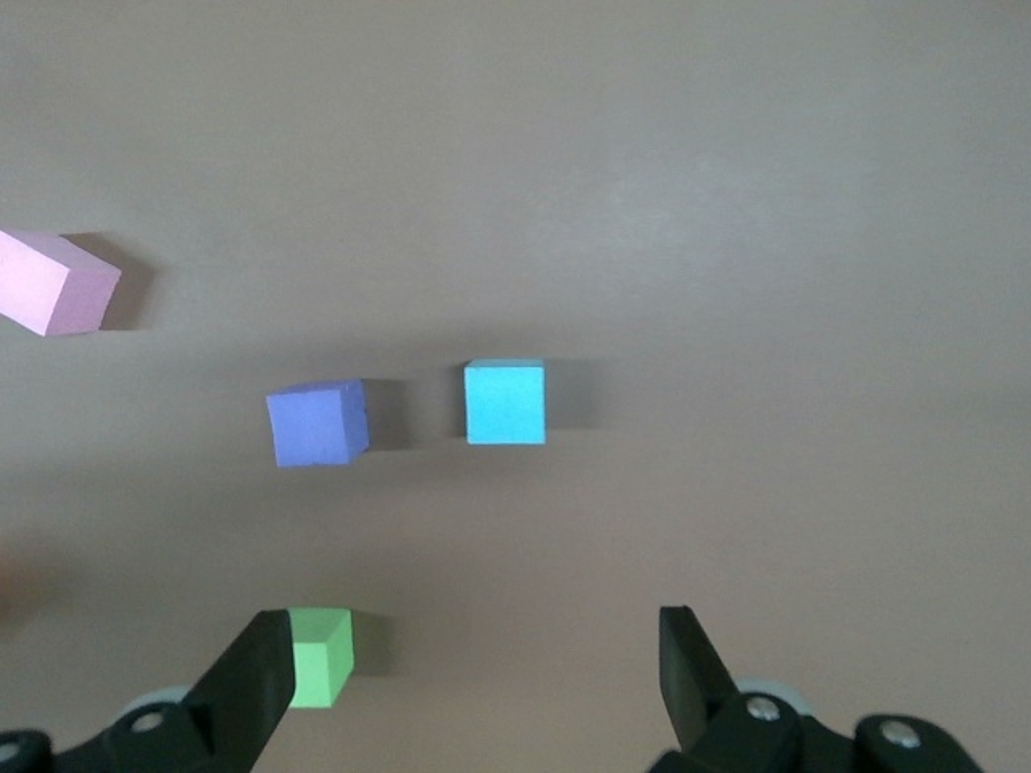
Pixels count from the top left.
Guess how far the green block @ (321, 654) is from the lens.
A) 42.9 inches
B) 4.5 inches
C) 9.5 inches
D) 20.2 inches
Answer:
D
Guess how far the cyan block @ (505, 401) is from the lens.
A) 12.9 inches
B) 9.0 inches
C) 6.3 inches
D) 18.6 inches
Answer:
D
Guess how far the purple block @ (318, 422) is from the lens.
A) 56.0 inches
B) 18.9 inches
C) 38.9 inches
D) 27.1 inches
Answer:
B
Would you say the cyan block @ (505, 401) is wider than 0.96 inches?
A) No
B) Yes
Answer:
B
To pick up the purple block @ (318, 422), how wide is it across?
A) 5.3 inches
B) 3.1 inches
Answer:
B
